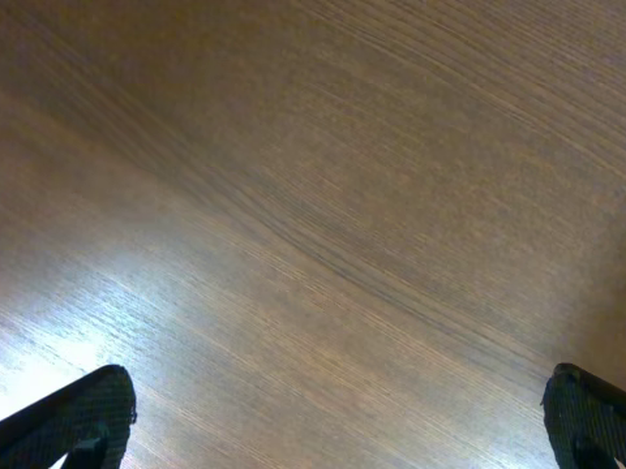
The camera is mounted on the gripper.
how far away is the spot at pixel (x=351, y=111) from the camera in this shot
I'd say 31.8 cm.
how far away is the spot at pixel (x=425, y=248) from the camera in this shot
I'd say 31.7 cm.
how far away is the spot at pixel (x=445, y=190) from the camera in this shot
I'd say 30.8 cm.
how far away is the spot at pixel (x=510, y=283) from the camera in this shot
I'd say 30.5 cm.
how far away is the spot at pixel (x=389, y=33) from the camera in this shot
I'd say 30.5 cm.
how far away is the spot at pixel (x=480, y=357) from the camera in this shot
I'd say 31.7 cm.
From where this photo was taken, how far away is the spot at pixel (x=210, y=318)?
It's roughly 36.6 cm from the lens.
